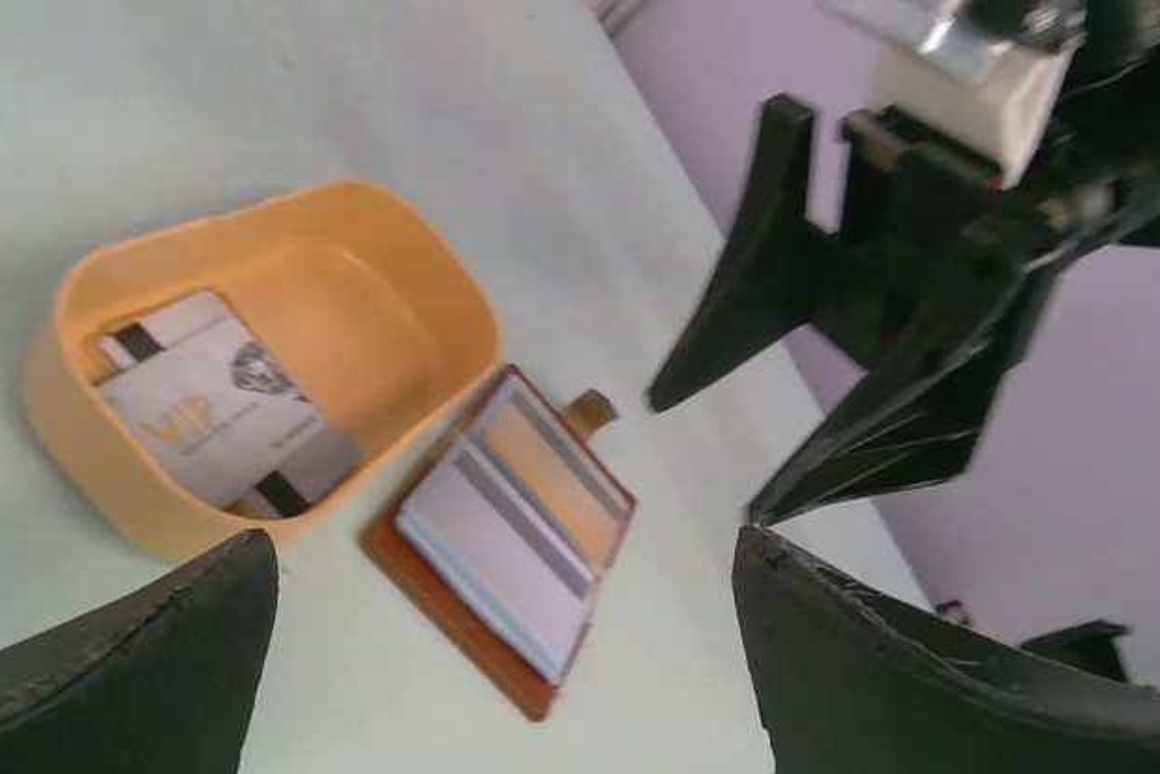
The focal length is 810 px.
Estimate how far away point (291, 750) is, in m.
0.247
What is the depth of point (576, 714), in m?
0.340
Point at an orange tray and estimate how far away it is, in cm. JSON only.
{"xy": [328, 263], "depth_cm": 36.0}
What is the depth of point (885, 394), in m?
0.252
